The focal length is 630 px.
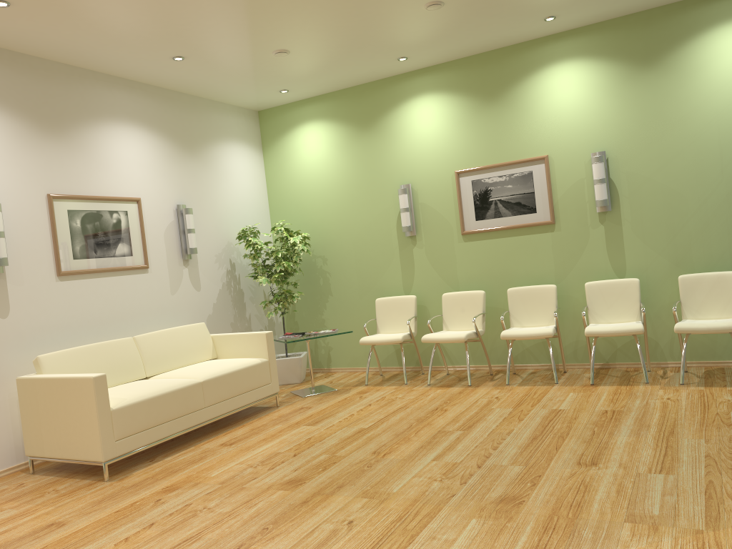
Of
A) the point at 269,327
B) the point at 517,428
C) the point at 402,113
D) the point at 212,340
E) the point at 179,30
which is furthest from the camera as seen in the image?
the point at 269,327

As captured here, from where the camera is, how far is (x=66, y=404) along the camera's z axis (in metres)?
4.52

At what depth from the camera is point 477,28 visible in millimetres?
5898

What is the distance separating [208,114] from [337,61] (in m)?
1.75

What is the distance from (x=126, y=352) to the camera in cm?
547

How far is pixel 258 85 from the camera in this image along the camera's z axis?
692cm

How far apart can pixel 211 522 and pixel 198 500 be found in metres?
0.41

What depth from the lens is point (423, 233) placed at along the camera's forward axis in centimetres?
710

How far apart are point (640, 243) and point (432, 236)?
6.98 ft

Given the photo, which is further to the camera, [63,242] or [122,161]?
[122,161]

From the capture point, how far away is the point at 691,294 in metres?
5.68

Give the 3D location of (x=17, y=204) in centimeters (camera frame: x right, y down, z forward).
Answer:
(-281, -57, 511)

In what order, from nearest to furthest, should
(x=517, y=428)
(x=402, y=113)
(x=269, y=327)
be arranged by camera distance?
(x=517, y=428), (x=402, y=113), (x=269, y=327)

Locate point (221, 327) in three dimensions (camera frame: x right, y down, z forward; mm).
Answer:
(-1620, 588, 7095)

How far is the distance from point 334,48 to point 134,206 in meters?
2.45

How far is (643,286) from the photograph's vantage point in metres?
6.07

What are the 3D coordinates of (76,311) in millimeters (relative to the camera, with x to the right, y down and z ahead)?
(-2513, 319, 5495)

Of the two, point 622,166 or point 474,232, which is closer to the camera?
point 622,166

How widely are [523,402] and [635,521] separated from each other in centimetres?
240

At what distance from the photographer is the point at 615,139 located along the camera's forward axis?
20.0ft

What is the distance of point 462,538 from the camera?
2.94 meters

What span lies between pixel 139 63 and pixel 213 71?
0.73 m

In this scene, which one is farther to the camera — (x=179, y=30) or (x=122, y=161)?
(x=122, y=161)
